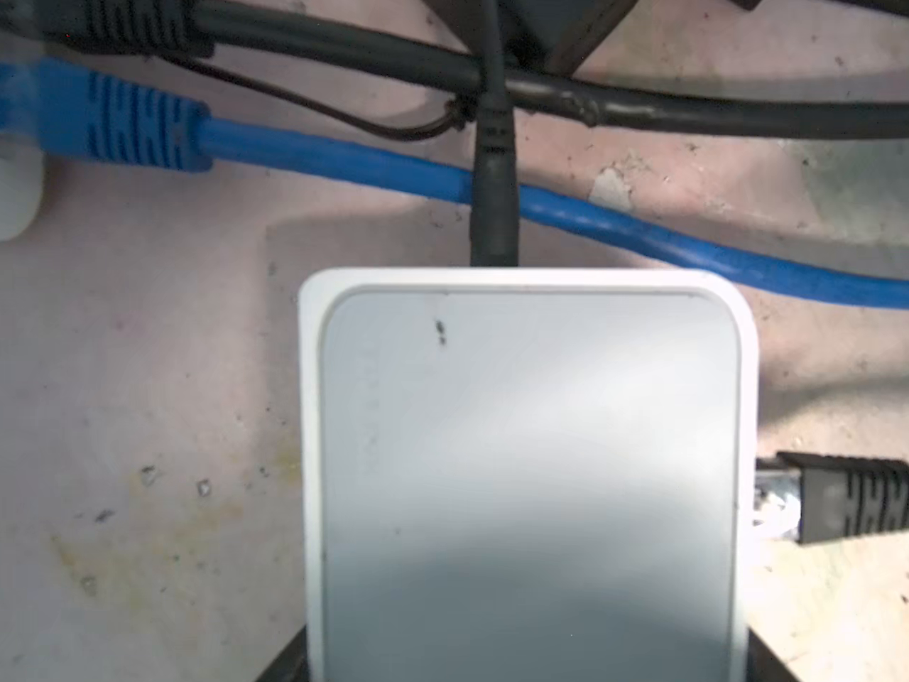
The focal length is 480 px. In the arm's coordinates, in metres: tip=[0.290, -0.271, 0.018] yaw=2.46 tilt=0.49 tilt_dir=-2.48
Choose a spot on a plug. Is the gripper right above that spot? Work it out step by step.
Plug: pixel (846, 500)
Where the gripper would land: (510, 600)
Error right in the image ≈ 0.055 m
Error up in the image ≈ 0.026 m
Image right, in the arm's axes = (cos(yaw), sin(yaw)) = (cos(2.46), sin(2.46)) = (-0.777, 0.630)
Image up, in the arm's axes = (-sin(yaw), cos(yaw)) = (-0.630, -0.777)
Move = error right · image right + error up · image up = 0.055 · (-0.777, 0.630) + 0.026 · (-0.630, -0.777) = (-0.059, 0.014) m
Goal = tip + move = (0.290, -0.271) + (-0.059, 0.014) = (0.231, -0.257) m
Length of the move = √((-0.059)² + 0.014²) = 0.061 m
Lined up (within 0.02 m)? 0.061 ≥ 0.02, so no
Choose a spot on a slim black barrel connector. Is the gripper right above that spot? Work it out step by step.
Slim black barrel connector: pixel (493, 209)
Where the gripper would land: (510, 600)
Error right in the image ≈ -0.005 m
Error up in the image ≈ 0.072 m
Image right, in the arm's axes = (cos(yaw), sin(yaw)) = (cos(2.46), sin(2.46)) = (-0.777, 0.630)
Image up, in the arm's axes = (-sin(yaw), cos(yaw)) = (-0.630, -0.777)
Move = error right · image right + error up · image up = -0.005 · (-0.777, 0.630) + 0.072 · (-0.630, -0.777) = (-0.041, -0.059) m
Goal = tip + move = (0.290, -0.271) + (-0.041, -0.059) = (0.249, -0.330) m
Length of the move = √((-0.041)² + (-0.059)²) = 0.072 m
Lined up (within 0.02 m)? 0.072 ≥ 0.02, so no
